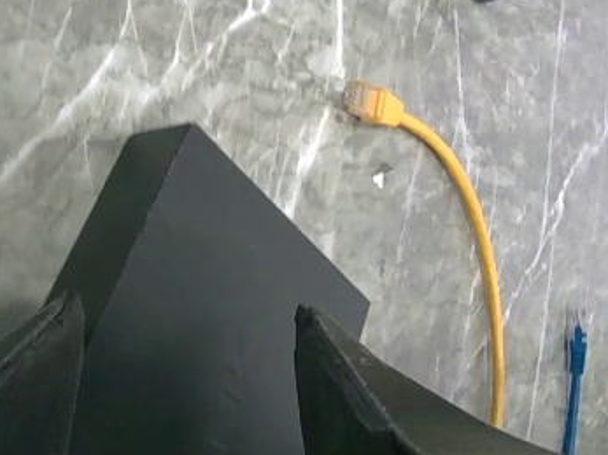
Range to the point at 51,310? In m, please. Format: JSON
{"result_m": 0.131}

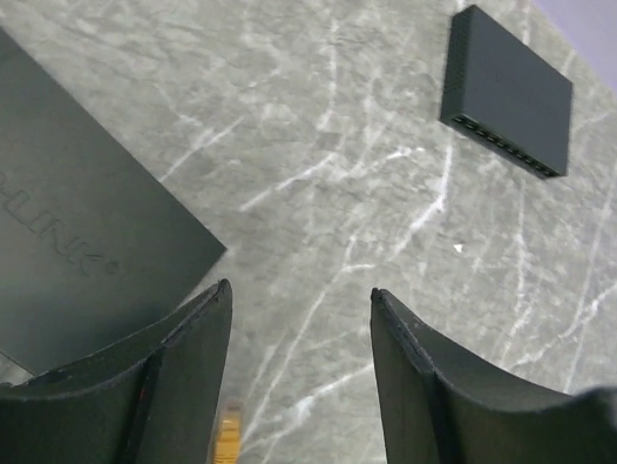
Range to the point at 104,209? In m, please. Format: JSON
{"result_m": 0.214}

